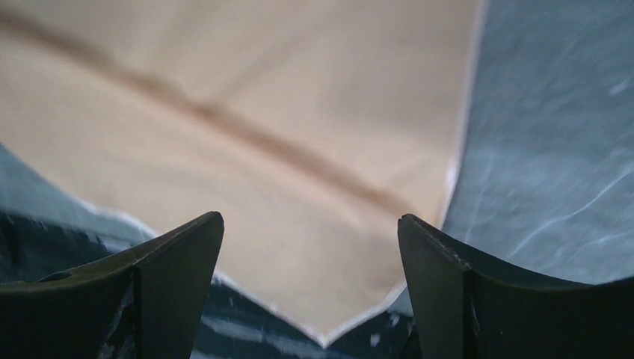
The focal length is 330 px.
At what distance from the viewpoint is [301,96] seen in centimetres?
23.4

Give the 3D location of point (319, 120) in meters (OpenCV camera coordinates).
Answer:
(-0.002, -0.042, 0.238)

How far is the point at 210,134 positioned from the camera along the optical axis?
25.7 cm

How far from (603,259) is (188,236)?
28.7 cm

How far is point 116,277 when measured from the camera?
77 mm

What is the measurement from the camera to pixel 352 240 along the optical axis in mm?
269

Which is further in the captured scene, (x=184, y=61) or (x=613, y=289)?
(x=184, y=61)

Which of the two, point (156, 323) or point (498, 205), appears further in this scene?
point (498, 205)

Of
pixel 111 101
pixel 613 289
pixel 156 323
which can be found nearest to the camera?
pixel 613 289

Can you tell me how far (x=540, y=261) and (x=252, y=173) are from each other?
235 millimetres

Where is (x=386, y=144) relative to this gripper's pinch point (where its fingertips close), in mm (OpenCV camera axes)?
(52, -43, 87)

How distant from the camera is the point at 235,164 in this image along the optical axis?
0.263m

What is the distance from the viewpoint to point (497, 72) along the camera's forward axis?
0.207 metres

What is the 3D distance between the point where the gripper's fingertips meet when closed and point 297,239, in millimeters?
134

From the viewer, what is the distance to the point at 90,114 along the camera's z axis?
0.270m

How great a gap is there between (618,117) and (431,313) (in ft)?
0.657

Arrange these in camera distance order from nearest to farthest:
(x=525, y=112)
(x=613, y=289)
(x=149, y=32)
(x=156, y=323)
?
(x=613, y=289), (x=156, y=323), (x=525, y=112), (x=149, y=32)

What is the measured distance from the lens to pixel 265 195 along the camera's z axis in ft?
0.881

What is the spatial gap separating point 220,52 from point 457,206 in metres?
0.207

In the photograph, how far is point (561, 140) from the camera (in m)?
0.214

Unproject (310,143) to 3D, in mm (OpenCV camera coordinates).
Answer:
(-9, -26, 245)

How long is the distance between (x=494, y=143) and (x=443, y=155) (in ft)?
0.112

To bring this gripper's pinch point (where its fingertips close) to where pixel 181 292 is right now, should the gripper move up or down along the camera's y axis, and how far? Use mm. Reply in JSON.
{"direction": "down", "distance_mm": 19}

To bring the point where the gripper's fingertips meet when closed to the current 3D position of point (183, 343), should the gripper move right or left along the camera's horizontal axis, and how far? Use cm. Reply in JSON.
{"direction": "left", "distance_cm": 4.0}

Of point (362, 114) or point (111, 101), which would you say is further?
point (111, 101)

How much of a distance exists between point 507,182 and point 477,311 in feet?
0.613

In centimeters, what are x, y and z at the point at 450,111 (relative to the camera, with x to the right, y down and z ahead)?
(8.7, -4.5, 22.0)
